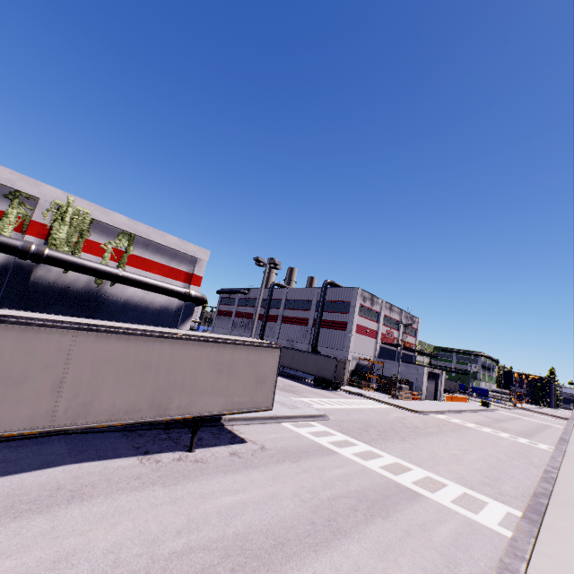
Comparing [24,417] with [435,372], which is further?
[435,372]

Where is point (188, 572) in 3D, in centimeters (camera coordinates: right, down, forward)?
(-177, 514, 517)

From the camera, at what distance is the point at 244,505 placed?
757 centimetres

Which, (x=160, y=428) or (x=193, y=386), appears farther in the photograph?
(x=160, y=428)

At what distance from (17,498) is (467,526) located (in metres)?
12.1

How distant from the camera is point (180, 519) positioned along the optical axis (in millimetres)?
6523

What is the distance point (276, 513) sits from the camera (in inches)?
295

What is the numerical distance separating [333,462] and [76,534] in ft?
29.6

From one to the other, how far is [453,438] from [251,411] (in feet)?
59.4

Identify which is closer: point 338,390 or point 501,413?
point 338,390

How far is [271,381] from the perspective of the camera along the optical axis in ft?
40.8

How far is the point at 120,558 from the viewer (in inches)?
204

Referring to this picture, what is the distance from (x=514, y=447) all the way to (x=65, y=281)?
3540 centimetres

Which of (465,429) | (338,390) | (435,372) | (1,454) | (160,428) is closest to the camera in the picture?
(1,454)

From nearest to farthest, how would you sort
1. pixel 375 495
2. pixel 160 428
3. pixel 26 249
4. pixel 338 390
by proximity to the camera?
pixel 375 495 → pixel 160 428 → pixel 26 249 → pixel 338 390

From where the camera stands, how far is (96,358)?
803 centimetres

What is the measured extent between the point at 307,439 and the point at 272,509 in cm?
696

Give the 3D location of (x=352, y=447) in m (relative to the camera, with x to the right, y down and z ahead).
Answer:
(3.23, 7.99, 14.24)

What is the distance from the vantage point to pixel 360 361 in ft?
150

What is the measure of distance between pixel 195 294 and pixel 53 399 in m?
16.7

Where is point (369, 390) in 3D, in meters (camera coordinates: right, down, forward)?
(11.49, 14.35, 39.75)

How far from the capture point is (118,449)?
9.24 meters

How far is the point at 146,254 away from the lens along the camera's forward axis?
74.2 feet
